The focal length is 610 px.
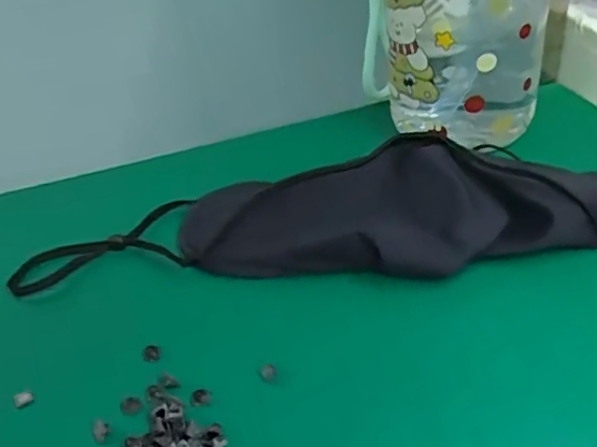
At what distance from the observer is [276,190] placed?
277 mm

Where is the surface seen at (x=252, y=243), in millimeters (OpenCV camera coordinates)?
(-21, 9, 277)

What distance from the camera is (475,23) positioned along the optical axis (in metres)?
0.30

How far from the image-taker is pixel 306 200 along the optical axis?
0.905 ft

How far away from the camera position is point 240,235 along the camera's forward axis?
27.9 centimetres

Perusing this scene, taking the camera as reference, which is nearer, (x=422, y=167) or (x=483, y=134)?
(x=422, y=167)

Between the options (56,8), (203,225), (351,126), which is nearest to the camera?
(56,8)

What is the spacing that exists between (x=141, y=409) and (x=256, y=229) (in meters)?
0.09

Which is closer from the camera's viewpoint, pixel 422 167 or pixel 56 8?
pixel 56 8

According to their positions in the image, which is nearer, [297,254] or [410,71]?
[297,254]

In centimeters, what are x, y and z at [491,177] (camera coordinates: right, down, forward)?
(8.7, -2.1, 26.9)

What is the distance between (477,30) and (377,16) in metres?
0.06

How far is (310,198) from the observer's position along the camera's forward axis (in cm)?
27.7

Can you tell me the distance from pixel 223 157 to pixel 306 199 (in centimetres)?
11.9

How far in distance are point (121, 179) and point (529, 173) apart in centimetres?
22.9

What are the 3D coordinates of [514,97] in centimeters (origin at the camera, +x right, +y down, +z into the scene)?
(12.4, -7.3, 34.2)

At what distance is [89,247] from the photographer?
30.3cm

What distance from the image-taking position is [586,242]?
25.9cm

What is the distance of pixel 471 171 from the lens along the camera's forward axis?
0.27 m

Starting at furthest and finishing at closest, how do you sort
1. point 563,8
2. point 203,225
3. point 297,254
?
point 563,8, point 203,225, point 297,254

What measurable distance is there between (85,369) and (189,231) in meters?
0.11

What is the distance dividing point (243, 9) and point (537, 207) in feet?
2.43

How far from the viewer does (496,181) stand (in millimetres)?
267
